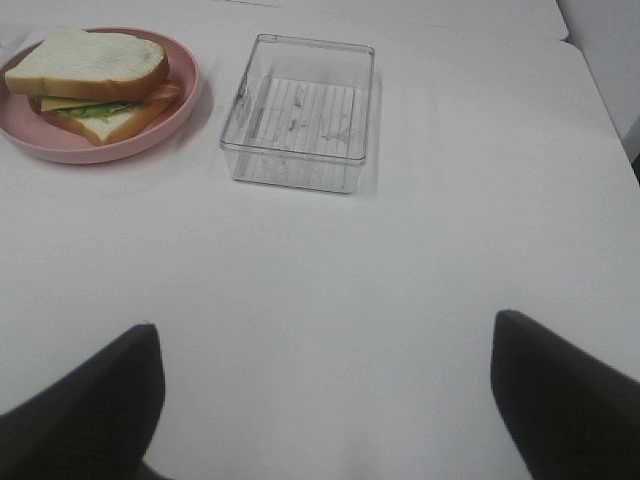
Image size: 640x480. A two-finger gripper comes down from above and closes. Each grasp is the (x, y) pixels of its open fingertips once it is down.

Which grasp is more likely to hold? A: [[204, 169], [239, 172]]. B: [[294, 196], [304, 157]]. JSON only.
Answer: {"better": "B", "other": "finger_hits_object"}

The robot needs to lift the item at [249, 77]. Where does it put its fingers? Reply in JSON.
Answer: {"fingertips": [[222, 115], [257, 119]]}

